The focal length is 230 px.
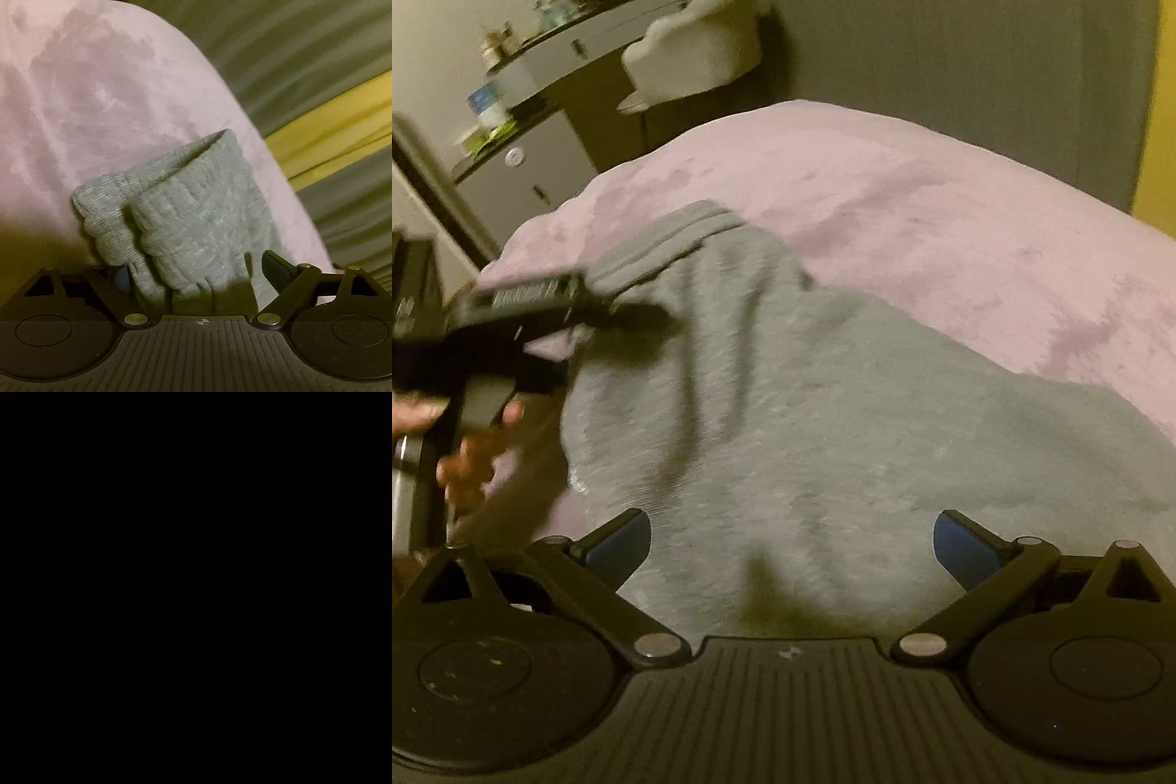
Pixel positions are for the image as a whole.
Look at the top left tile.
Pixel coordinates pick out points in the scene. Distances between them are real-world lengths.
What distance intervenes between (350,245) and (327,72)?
1039mm

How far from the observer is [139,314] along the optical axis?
6.4cm

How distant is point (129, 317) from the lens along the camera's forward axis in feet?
0.202

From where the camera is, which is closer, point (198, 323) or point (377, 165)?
point (198, 323)

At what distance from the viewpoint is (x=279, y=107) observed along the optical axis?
99.6cm

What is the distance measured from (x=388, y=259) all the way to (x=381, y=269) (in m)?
0.103

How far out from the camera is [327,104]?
871 mm

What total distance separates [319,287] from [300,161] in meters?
1.135

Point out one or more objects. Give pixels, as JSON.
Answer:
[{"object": "grey pants", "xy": [189, 211]}]

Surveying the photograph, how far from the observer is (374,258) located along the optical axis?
1131 millimetres

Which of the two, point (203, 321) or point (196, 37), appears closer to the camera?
point (203, 321)

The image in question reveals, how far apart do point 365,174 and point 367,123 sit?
27.6cm

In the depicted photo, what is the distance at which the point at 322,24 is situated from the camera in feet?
2.240

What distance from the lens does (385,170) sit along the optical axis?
867mm

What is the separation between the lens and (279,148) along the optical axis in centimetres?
109.8

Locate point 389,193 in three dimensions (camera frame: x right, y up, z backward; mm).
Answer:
(1059, 24, -905)

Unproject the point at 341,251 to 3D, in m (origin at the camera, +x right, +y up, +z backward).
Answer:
(0.955, -0.361, -1.232)

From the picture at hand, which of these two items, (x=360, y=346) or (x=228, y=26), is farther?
(x=228, y=26)
